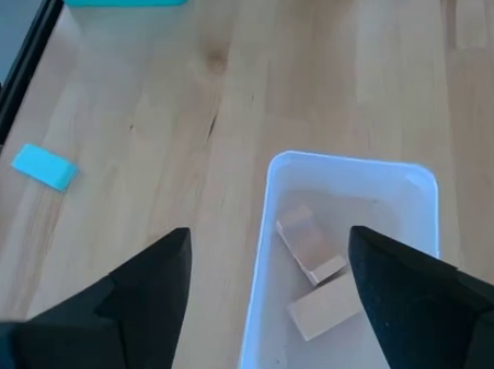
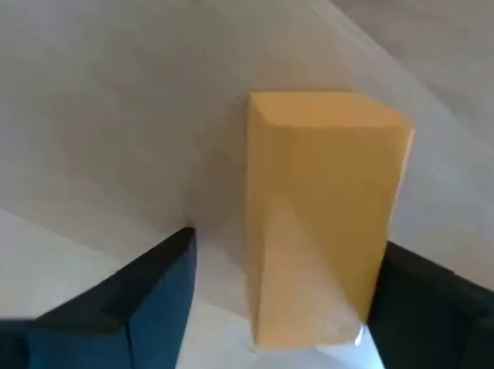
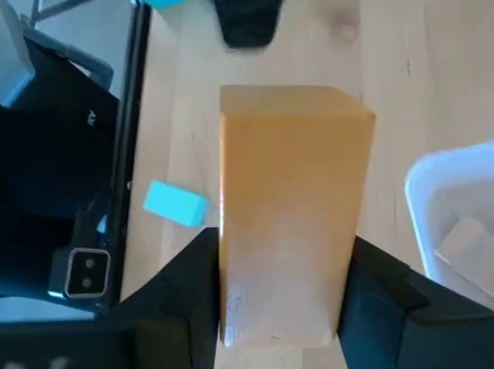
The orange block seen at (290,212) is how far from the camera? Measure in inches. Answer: It's about 2.5 inches away.
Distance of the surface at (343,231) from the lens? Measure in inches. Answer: Roughly 2.6 inches from the viewpoint.
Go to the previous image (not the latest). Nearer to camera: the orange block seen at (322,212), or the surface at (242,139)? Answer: The orange block seen at (322,212) is closer to the camera.
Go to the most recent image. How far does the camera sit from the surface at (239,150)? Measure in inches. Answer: That's 2.3 inches.
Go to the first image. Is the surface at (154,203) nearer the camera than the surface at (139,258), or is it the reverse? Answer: The surface at (139,258), it seems.
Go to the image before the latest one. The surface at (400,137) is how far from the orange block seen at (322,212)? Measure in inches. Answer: That's roughly 0.9 inches.
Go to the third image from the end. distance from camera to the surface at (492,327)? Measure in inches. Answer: Its depth is about 2.2 inches.
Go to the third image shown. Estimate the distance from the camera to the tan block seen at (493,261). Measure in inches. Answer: Maybe 7.9 inches.
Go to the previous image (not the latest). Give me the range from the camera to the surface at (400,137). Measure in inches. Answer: Looks like 2.8 inches.
